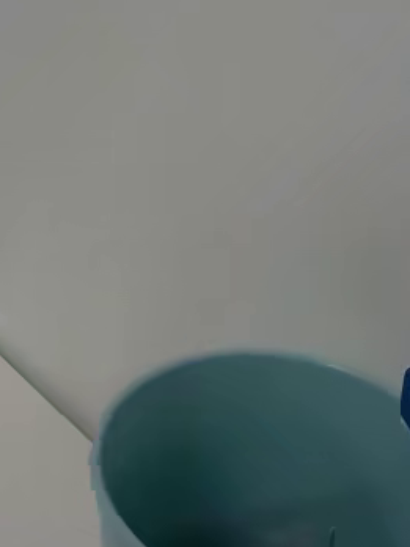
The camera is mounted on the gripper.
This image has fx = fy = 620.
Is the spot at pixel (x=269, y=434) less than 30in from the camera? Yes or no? Yes
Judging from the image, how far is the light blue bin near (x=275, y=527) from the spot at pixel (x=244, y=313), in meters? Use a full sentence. The distance of the light blue bin near (x=275, y=527) from the spot at pixel (x=244, y=313) is about 0.13m.
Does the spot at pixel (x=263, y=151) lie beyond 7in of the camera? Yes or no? Yes
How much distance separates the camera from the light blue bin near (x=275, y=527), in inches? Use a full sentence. Along the camera's viewing axis, the light blue bin near (x=275, y=527) is 15in out.
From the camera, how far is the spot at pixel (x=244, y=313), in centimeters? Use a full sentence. From the viewpoint of this photo, the spot at pixel (x=244, y=313) is 42cm away.
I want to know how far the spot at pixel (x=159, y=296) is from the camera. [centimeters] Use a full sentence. Relative to the camera, the spot at pixel (x=159, y=296) sits at a depth of 49cm.
